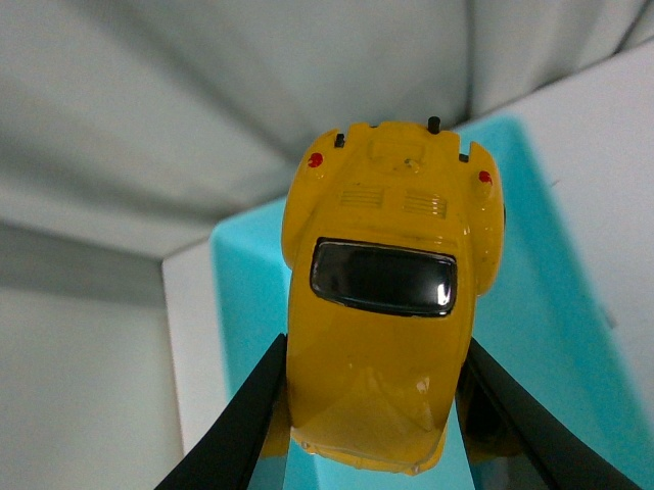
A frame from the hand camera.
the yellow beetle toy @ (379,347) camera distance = 7.7 cm
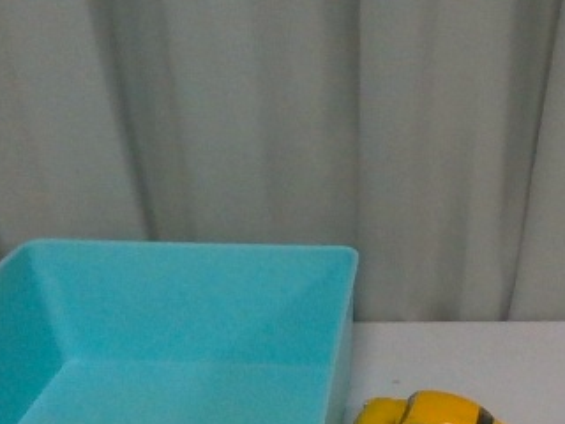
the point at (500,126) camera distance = 49.0 cm
